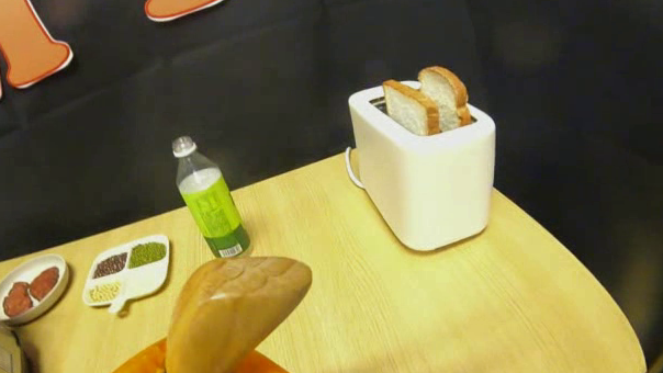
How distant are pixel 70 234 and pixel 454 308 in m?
0.774

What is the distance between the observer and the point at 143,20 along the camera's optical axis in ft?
1.545

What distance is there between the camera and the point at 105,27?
0.451 metres

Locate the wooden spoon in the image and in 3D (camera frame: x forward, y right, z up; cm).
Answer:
(229,317), at (8.6, -2.5, -4.1)

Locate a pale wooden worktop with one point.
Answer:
(475, 327)

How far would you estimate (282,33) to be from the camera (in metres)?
0.571

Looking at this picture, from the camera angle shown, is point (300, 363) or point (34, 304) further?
point (34, 304)

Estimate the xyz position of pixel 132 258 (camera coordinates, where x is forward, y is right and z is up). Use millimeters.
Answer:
(490, -314, -138)

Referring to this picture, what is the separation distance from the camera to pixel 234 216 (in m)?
0.437

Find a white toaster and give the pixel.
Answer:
[426,179]

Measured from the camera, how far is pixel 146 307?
0.406 meters

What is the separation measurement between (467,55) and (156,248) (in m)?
0.772

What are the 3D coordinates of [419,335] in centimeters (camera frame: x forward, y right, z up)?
(31.4, 10.1, -15.9)

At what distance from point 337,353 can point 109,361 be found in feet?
0.915

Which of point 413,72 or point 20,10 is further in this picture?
point 413,72

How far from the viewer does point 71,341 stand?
347 millimetres

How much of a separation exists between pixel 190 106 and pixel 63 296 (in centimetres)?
45.6

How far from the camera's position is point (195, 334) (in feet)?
0.277

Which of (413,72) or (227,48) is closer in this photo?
(227,48)

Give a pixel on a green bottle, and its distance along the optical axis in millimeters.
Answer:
(212, 201), 405 millimeters

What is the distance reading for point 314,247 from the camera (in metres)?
0.464
